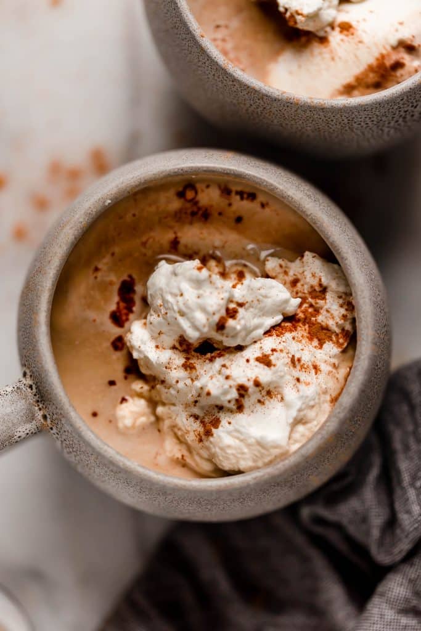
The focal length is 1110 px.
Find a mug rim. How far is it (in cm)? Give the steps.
Location: (185, 169)
Opposite edges: (24, 293), (383, 297)
Apparent size = √((383 − 24)² + (297 − 293)²) = 359 px
Real size ≈ 8.8 cm
Depth = focal length × real size / apparent size = 1110 × 8.8 / 359 = 27.2 cm
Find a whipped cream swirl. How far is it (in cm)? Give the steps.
Location: (240, 360)
Opposite edges: (122, 430), (347, 286)
Apparent size = √((347 − 122)² + (430 − 286)²) = 267 px
Real size ≈ 6.7 cm
Depth = focal length × real size / apparent size = 1110 × 6.7 / 267 = 27.9 cm
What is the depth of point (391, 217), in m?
0.34
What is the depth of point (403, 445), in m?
0.32
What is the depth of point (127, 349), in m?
0.29
